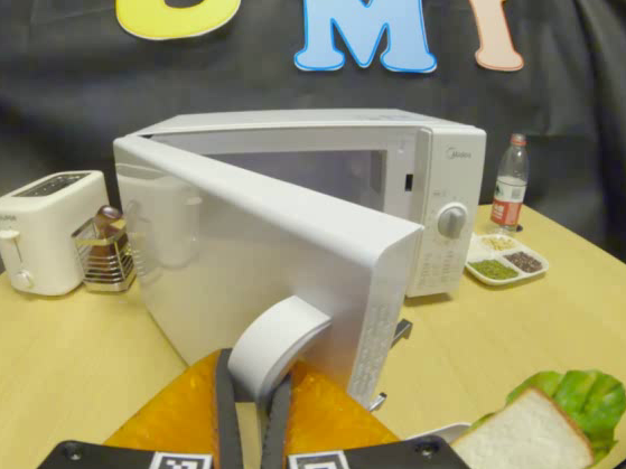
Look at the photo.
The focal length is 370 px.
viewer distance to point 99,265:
48.2cm
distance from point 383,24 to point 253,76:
36.5cm
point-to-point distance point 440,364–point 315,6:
83.0cm
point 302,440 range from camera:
8.7cm
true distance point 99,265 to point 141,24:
60.2cm
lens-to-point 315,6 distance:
67.3cm
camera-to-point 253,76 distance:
71.7cm
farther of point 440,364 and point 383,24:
point 383,24
